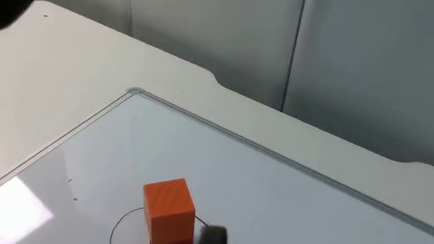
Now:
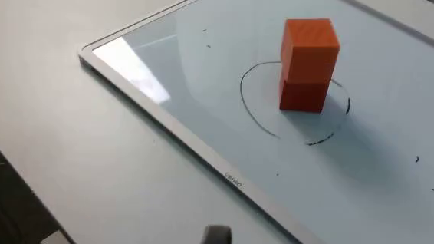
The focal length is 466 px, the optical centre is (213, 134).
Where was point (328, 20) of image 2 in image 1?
[183, 180]
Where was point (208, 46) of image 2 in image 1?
[77, 199]
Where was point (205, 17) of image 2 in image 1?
[71, 163]
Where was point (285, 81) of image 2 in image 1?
[150, 243]
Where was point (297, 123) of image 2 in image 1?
out of view
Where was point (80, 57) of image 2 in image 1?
out of view
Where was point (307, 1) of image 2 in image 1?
[172, 130]
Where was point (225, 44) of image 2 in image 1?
[93, 193]
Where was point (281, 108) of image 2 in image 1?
out of view
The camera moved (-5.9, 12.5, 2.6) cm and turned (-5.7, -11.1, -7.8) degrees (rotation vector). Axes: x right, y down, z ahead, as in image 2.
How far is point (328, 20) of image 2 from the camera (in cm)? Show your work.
In image 1: (183, 180)
Lens distortion: small
Corrected for the turn = (183, 180) rotated by (5.7, 11.1, 7.8) degrees = (271, 135)
Parallax in y = 135 - 20 = 115 px
Pixels from centre = 135 - 134 = 1 px
Depth = (focal length · move down - pixels from centre · move ahead) / parallax = (466 · 12.5 - 1 · 2.6) / 115 = (5825 - 2.6) / 115 = 5822.4 / 115 = 50.6 cm
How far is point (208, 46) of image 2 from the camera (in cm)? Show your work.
In image 1: (77, 199)
Lens distortion: small
Corrected for the turn = (77, 199) rotated by (5.7, 11.1, 7.8) degrees = (167, 139)
Parallax in y = 139 - 46 = 93 px
Pixels from centre = 139 - 134 = 5 px
Depth = (focal length · move down - pixels from centre · move ahead) / parallax = (466 · 12.5 - 5 · 2.6) / 93 = (5825 - 13) / 93 = 5812 / 93 = 62.5 cm
